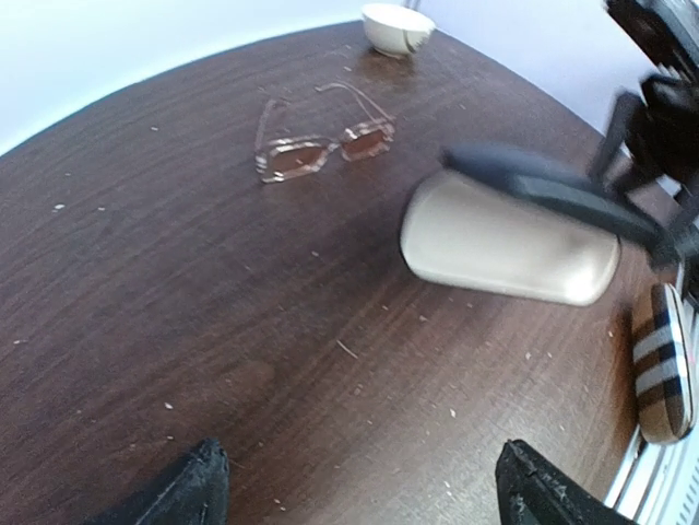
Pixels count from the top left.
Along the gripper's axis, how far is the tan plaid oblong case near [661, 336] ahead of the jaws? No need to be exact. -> 6 inches
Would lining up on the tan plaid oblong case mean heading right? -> yes
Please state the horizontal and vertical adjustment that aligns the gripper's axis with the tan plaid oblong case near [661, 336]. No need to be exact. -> right 11 inches, down 3 inches
